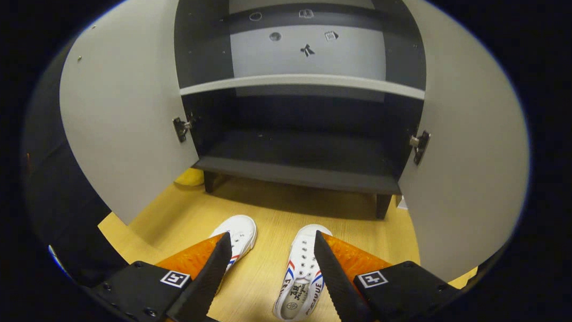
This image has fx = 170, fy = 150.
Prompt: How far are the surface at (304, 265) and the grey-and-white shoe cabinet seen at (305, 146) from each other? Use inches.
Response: ~12.4 inches

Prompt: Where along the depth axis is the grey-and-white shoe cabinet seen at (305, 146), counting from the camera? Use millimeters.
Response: ~435 millimeters

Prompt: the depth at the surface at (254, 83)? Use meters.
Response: ~0.234 meters

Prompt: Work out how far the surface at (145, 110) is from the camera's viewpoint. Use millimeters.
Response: ~218 millimeters

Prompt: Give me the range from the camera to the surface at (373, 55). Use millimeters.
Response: ~370 millimeters

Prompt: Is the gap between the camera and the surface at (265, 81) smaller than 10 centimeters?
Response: no

